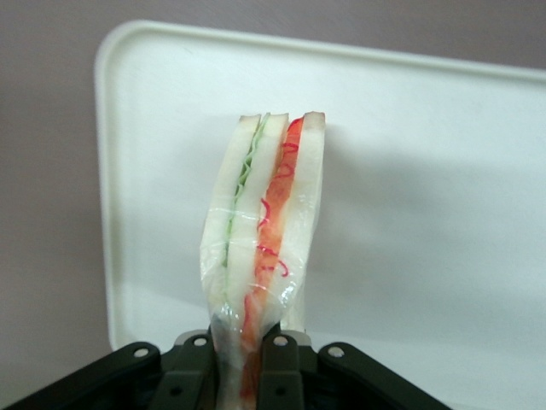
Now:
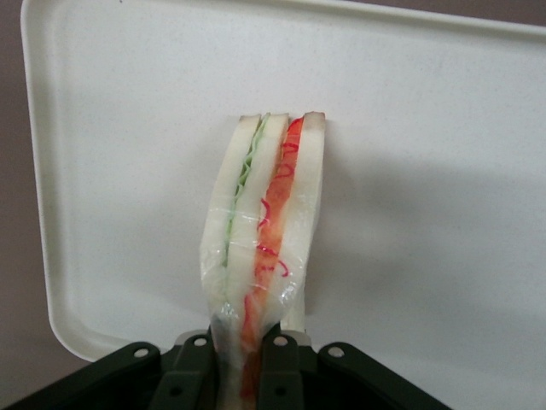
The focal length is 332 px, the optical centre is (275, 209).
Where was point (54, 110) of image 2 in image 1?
[119, 146]
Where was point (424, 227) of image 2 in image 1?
[463, 244]
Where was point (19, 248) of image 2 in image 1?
[79, 272]
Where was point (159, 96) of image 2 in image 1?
[222, 132]
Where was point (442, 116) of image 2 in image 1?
[481, 147]
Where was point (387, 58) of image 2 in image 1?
[433, 98]
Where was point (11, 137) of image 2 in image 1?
[76, 171]
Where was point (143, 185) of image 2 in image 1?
[203, 213]
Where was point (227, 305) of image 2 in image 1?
moved
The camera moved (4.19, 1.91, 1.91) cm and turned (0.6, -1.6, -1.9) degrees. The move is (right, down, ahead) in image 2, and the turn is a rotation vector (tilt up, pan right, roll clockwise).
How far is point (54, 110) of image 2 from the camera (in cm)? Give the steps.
Same point in image 1: (119, 146)
Lens distortion: small
With the camera's turn undone = (119, 146) rotated by (-0.6, 1.6, 1.9) degrees = (133, 145)
Parallax in x = 133 − 54 = 79 px
Pixels from centre = 133 − 275 = -142 px
Depth = (focal length × move right − pixels from centre × move ahead) / parallax = (332 × 4.19 − (-142) × 1.91) / 79 = (1391.08 − (-271.22)) / 79 = 1662.3 / 79 = 21.0 cm
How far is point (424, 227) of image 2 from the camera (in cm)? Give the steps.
Same point in image 1: (463, 244)
Lens distortion: small
With the camera's turn undone = (463, 244) rotated by (-0.6, 1.6, 1.9) degrees = (474, 255)
Parallax in x = 474 − 424 = 50 px
Pixels from centre = 474 − 275 = 199 px
Depth = (focal length × move right − pixels from centre × move ahead) / parallax = (332 × 4.19 − 199 × 1.91) / 50 = (1391.08 − 380.09) / 50 = 1010.99 / 50 = 20.2 cm
